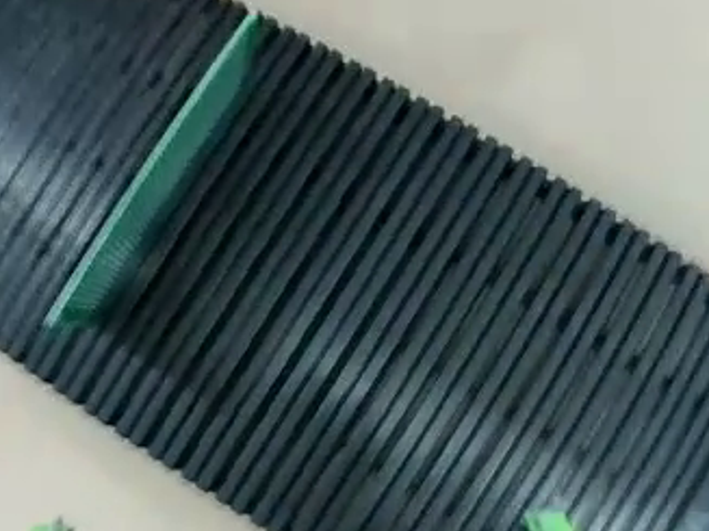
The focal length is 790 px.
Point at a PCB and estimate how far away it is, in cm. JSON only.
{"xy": [155, 183], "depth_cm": 28.5}
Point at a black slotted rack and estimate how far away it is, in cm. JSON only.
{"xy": [350, 350], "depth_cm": 29.1}
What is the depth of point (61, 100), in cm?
31.4
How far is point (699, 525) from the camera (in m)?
0.260
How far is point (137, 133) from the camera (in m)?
0.308
